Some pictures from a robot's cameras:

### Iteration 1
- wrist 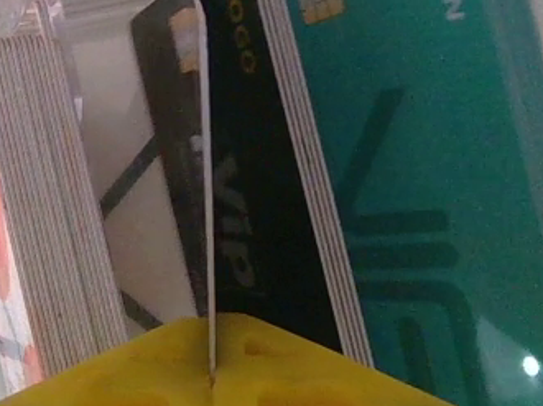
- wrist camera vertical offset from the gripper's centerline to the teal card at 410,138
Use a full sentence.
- In the gripper frame, the teal card at 410,138's up/down displacement from the approach line is 2.3 cm up.

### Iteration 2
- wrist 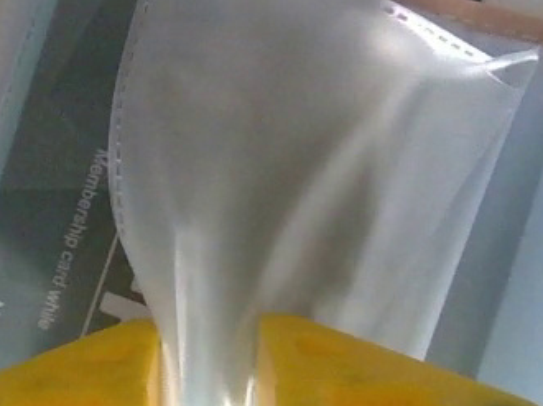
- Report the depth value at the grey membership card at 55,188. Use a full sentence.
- From the lens, the grey membership card at 55,188 is about 10.3 cm away.

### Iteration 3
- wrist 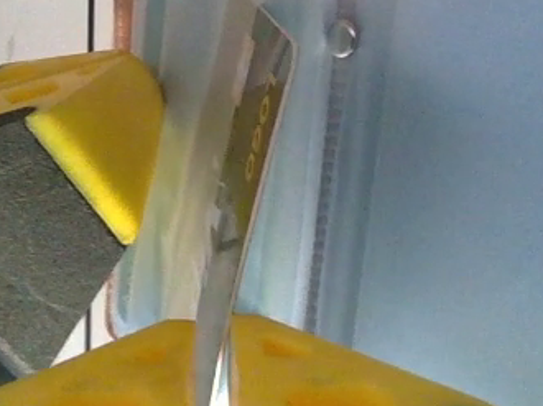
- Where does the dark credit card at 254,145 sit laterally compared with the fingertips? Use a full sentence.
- The left-right offset of the dark credit card at 254,145 with respect to the end effector is 0.9 cm to the right.
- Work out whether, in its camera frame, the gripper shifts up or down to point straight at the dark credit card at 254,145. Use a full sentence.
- To face the dark credit card at 254,145 head-on, the arm should shift in its camera frame up.

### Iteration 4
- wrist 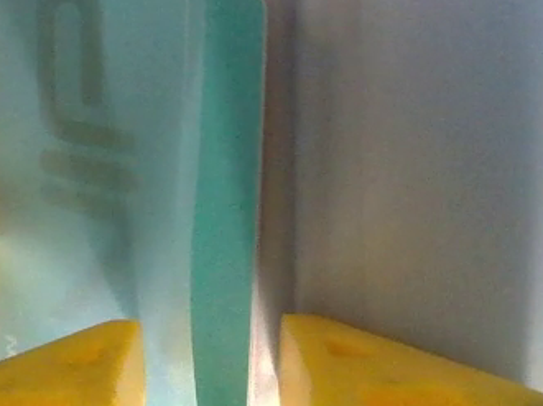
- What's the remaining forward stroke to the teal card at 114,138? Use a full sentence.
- The along-axis distance from the fingertips to the teal card at 114,138 works out to 2.3 cm.
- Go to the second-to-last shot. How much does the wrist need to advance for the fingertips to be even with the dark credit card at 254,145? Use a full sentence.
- The dark credit card at 254,145 lies ahead of the gripper tips, along the gripper axis, by 4.0 cm.
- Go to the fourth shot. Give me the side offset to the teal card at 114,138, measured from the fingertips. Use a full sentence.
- The lateral offset of the teal card at 114,138 from the gripper fingertips is 1.5 cm to the left.
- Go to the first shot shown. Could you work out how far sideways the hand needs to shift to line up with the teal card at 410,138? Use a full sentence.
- Seen from the wrist camera, the teal card at 410,138 is offset from the fingertips by 3.2 cm to the right.
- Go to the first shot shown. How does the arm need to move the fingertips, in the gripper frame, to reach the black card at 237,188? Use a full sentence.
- The three-part move needed to put the fingertips on the black card at 237,188 is 0.5 cm to the right, 1.3 cm up and 2.3 cm forward.
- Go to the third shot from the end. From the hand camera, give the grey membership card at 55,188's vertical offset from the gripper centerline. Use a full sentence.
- In the eye-in-hand camera, the up/down gap between the gripper's aim and the grey membership card at 55,188 is 1.5 cm up.
